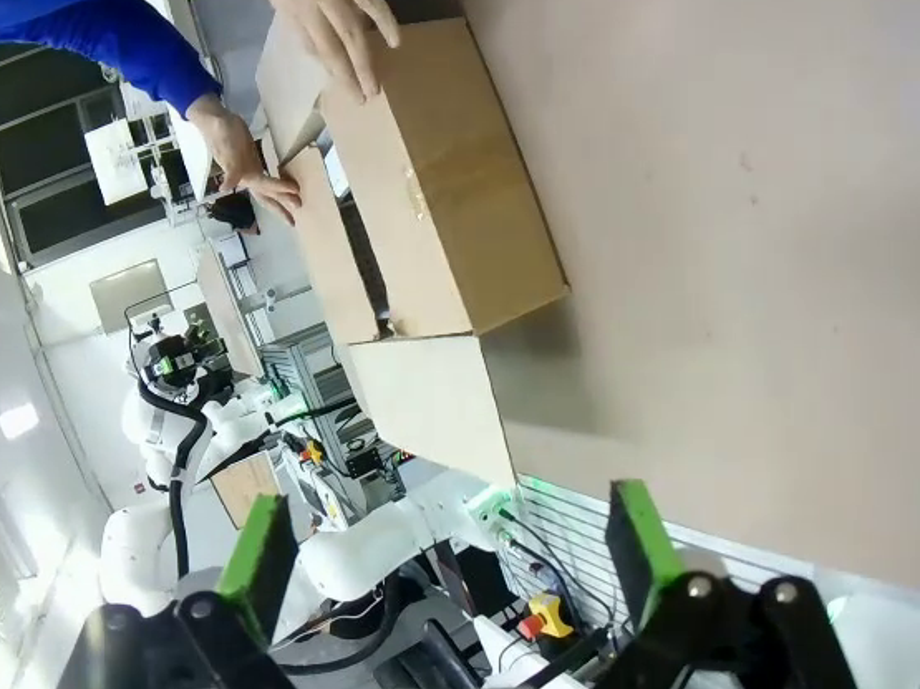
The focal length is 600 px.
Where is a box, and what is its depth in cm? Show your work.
Pixel: (446, 257)
Opposite edges: (371, 100), (513, 478)
Apparent size = √((513 - 371)² + (478 - 100)²) = 404 px
True size ≈ 32.4 cm
Depth = focal length × true size / apparent size = 600 × 32.4 / 404 = 48.1 cm
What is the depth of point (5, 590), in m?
2.453
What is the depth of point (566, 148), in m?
0.428
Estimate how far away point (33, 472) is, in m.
3.659
